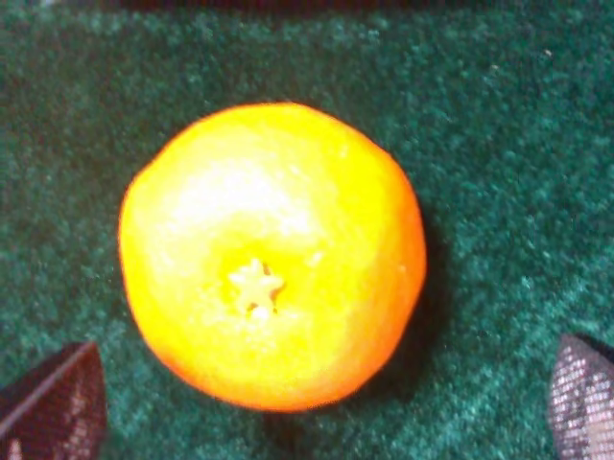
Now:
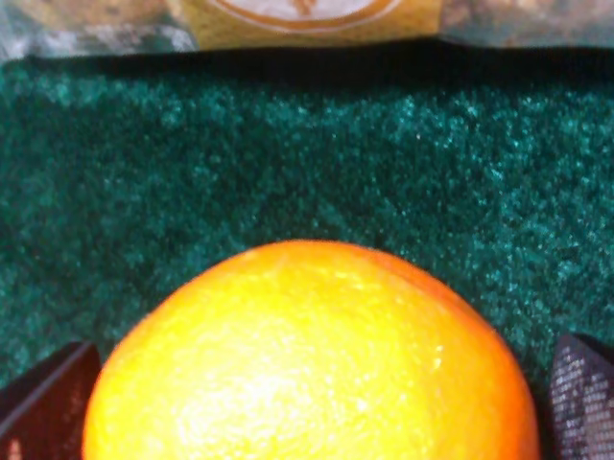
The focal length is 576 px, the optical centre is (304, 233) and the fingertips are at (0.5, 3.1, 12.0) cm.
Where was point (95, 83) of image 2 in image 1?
[119, 16]
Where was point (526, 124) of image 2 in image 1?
[421, 33]
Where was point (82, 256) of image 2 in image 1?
[109, 147]
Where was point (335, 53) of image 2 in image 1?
out of view
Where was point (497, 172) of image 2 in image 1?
[404, 70]
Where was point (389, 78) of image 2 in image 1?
[327, 1]
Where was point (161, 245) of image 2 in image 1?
[167, 136]
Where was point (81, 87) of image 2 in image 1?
[108, 19]
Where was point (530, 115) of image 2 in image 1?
[423, 27]
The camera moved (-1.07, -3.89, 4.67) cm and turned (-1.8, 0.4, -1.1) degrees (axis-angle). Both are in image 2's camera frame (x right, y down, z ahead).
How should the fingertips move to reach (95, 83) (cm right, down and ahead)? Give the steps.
Same point in image 1: (119, 16)
Lens distortion: small
Without the rotation = (119, 16) rotated by (1.8, -0.4, 1.1) degrees = (117, -9)
Disparity in y = -9 - 83 = -92 px
Pixels from centre = -9 - 233 = -242 px
Depth = (focal length · move down - pixels from centre · move ahead) / disparity = (576 · (-3.89) - (-242) · 4.67) / (-92) = (-2240.64 - (-1130.14)) / (-92) = -1110.5 / (-92) = 12.1 cm
Right of the camera = (x - centre x) · depth / focal length = (95 - 304) · 12.1 / 576 = -4.4 cm
Down from the camera = (y - centre y) · depth / focal length = (83 - 233) · 12.1 / 576 = -3.2 cm
Offset = (right, down, depth) - fingertips = (-4.4, -3.2, 12.1) - (0.5, 3.1, 12.0) = (-4.9, -6.3, 0.1) cm
Is that point where the fingertips would close? no
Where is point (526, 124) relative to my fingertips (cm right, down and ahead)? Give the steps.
Same point in image 1: (421, 33)
Lens distortion: small
Without the rotation = (421, 33) rotated by (1.8, -0.4, 1.1) degrees = (422, 15)
Disparity in y = 15 - 124 = -109 px
Pixels from centre = 15 - 233 = -218 px
Depth = (focal length · move down - pixels from centre · move ahead) / disparity = (576 · (-3.89) - (-218) · 4.67) / (-109) = (-2240.64 - (-1018.06)) / (-109) = -1222.58 / (-109) = 11.2 cm
Right of the camera = (x - centre x) · depth / focal length = (526 - 304) · 11.2 / 576 = 4.3 cm
Down from the camera = (y - centre y) · depth / focal length = (124 - 233) · 11.2 / 576 = -2.1 cm
Offset = (right, down, depth) - fingertips = (4.3, -2.1, 11.2) - (0.5, 3.1, 12.0) = (3.8, -5.2, -0.8) cm
Is that point where the fingertips would close? no
